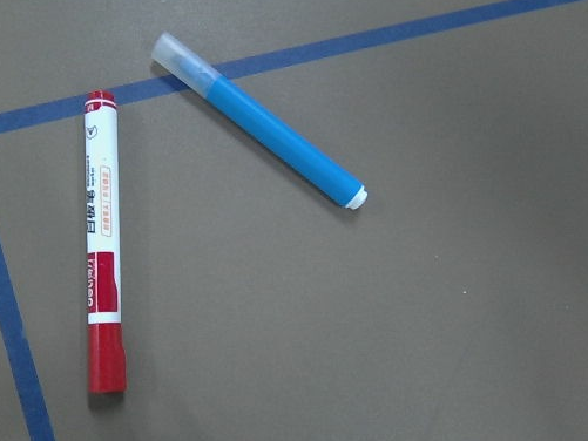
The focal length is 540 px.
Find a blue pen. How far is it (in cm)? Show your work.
Pixel: (171, 54)
Edge pixels: (157, 41), (362, 203)
Size in pixels = √((362 - 157)² + (203 - 41)²) = 261 px
Real size ≈ 13.3 cm
Depth = focal length · real size / size in pixels = 540 · 13.3 / 261 = 27.5 cm
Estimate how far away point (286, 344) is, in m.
0.275
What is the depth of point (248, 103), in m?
0.278
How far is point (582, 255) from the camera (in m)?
0.315
